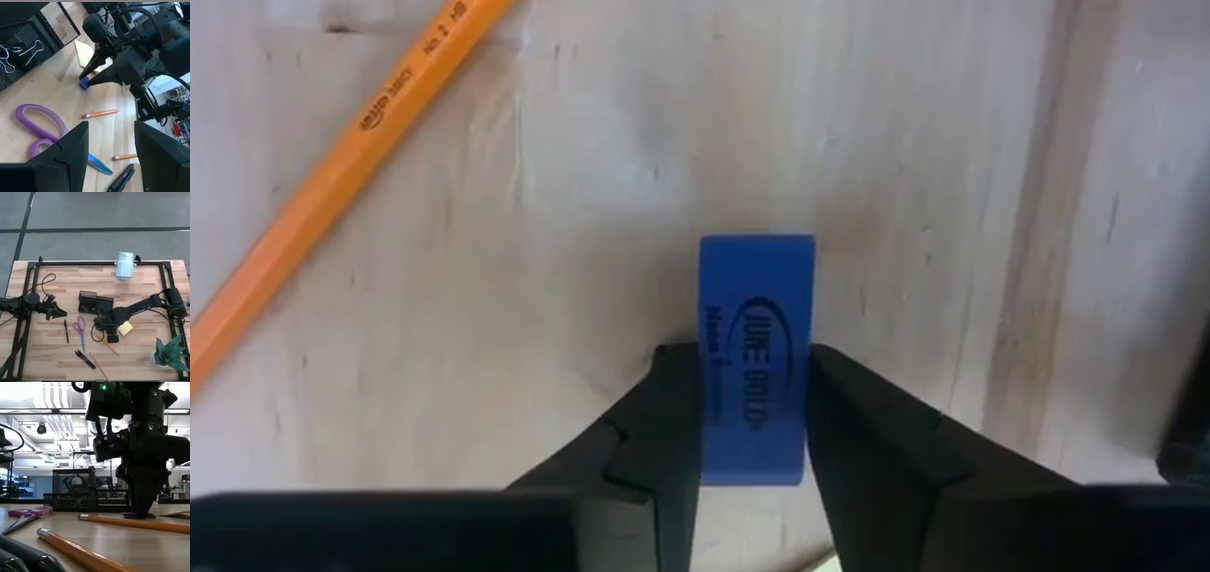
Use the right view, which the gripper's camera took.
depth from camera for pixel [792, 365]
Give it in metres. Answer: 0.093 m.
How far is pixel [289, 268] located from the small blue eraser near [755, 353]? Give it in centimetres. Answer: 7.8 cm.
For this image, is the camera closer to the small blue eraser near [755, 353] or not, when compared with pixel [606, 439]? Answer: No.
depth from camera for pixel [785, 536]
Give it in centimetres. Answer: 11.1 cm.
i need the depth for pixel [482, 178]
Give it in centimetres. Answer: 9.4 cm.
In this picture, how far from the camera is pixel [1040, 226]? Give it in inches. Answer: 3.8 in.
